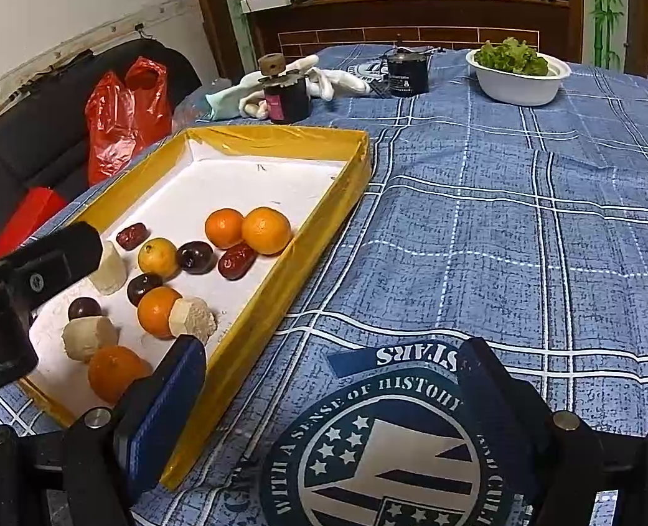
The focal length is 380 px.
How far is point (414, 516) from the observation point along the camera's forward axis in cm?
14.3

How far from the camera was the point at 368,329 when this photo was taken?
0.227 metres

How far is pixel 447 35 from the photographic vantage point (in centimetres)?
102.8

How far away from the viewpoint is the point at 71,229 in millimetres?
107

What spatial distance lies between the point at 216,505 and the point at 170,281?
0.596 feet

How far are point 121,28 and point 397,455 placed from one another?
1.801m

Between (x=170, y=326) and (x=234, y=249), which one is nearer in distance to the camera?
(x=170, y=326)

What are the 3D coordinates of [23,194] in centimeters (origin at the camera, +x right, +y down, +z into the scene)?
(-89.3, -18.5, 86.1)

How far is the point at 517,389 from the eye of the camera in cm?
8.3

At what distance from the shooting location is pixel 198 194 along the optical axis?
0.374 m

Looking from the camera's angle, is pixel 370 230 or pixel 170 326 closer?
pixel 170 326

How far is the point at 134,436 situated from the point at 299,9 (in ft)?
4.842

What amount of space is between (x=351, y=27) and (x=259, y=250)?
119.9cm

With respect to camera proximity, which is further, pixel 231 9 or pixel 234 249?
pixel 231 9

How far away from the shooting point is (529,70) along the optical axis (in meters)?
0.434

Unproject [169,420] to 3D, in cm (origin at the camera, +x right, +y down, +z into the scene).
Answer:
(-3.8, 3.9, 8.3)

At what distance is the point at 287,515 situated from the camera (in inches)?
5.71
